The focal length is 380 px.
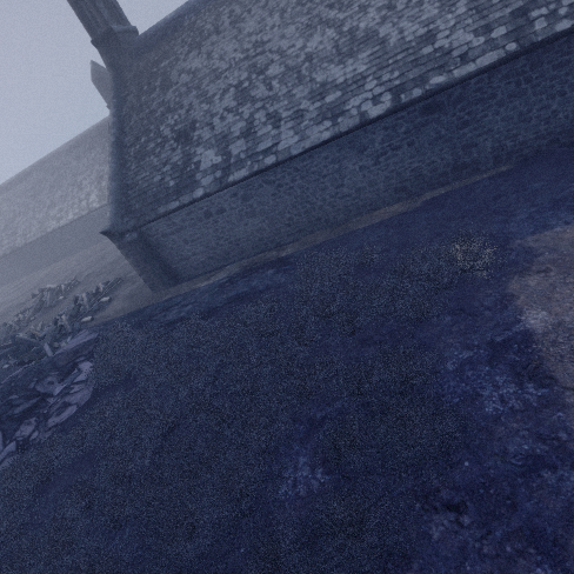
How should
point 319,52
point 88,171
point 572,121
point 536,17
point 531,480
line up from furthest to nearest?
1. point 88,171
2. point 319,52
3. point 572,121
4. point 536,17
5. point 531,480

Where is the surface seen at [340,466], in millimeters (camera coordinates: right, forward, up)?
(821, 5673, -2707)

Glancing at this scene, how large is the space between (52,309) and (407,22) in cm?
2330

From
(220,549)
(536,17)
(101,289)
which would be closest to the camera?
(220,549)

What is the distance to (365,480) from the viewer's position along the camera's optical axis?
16.7ft

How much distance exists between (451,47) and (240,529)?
40.6 ft

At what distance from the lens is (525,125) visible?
10.3 m

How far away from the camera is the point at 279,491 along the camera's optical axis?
5854 mm

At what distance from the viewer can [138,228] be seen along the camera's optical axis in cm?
1535

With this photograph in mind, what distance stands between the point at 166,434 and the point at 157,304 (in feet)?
28.4

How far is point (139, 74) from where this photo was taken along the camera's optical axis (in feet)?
54.7

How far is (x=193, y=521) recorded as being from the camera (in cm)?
569

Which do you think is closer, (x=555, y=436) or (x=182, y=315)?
(x=555, y=436)

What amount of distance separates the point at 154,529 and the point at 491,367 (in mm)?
5821

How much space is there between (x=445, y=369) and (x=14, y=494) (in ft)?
31.3

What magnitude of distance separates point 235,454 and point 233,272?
8.70 metres

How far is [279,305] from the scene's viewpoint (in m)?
10.1

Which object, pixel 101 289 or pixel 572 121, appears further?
pixel 101 289

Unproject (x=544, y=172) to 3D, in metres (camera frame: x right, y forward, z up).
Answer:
(6.86, 9.63, 3.06)

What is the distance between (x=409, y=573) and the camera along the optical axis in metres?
4.19

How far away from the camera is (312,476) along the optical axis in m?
5.77

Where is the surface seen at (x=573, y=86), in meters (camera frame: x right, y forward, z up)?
(7.64, 9.56, 5.34)

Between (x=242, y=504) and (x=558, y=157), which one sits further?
(x=558, y=157)
